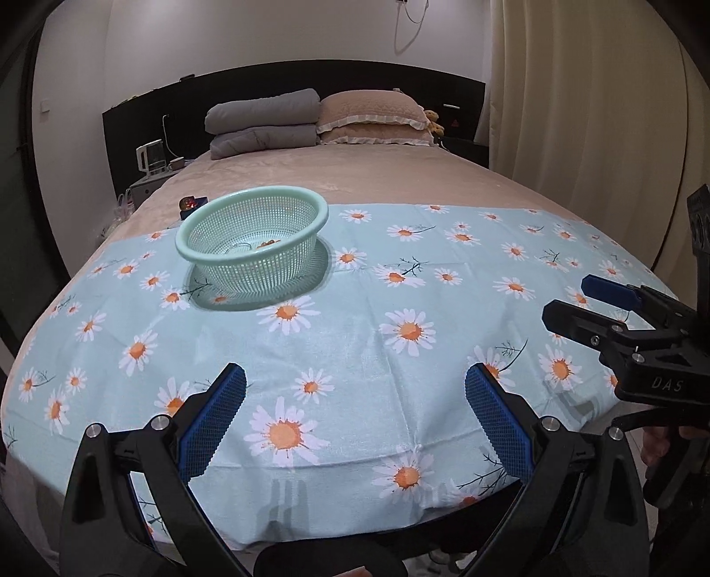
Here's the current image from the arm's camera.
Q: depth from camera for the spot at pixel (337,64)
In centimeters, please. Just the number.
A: 138.8
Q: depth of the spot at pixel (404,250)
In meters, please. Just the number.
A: 0.415
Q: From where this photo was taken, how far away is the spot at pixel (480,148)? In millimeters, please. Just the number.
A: 1668
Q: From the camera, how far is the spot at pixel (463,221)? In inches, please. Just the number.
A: 20.3
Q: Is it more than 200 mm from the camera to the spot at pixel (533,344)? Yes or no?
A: yes
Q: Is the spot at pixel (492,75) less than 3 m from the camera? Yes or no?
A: yes
